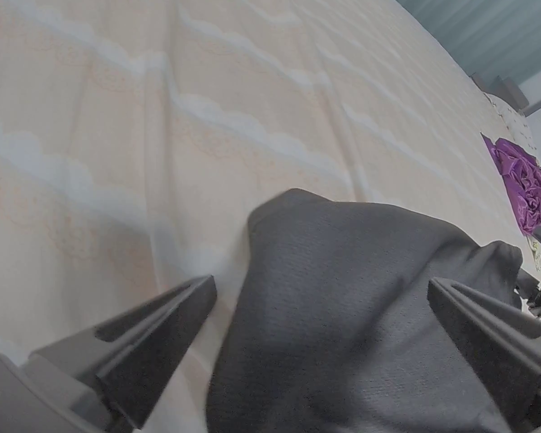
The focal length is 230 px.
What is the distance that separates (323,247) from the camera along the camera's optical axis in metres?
0.100

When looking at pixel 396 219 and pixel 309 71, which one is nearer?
pixel 396 219

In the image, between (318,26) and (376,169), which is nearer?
(376,169)

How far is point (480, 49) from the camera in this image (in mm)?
930

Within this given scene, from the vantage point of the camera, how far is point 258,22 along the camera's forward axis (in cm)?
16.2

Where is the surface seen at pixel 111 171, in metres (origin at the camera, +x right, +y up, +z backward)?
(-0.069, 0.016, -0.092)

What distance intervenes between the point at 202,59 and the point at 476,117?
78.8 cm

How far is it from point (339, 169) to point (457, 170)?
24.1 cm

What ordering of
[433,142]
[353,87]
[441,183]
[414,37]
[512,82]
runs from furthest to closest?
[512,82]
[414,37]
[433,142]
[441,183]
[353,87]

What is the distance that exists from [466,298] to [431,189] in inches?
7.12

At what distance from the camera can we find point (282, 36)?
0.171 m

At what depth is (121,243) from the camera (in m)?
0.088

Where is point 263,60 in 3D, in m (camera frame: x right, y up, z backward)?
(-0.009, 0.114, -0.150)

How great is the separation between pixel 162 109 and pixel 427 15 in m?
1.714

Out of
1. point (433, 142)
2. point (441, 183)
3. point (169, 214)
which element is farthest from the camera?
point (433, 142)

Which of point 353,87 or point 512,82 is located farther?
point 512,82

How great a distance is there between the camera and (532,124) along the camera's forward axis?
0.901 metres

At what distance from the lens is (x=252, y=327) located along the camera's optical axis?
8.5cm

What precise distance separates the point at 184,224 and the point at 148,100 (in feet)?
0.216

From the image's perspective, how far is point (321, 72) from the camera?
0.171m

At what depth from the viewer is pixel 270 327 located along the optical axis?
0.275ft

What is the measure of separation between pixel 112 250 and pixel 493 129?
1064mm

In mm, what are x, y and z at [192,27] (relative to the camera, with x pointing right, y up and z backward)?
(-61, 126, -129)
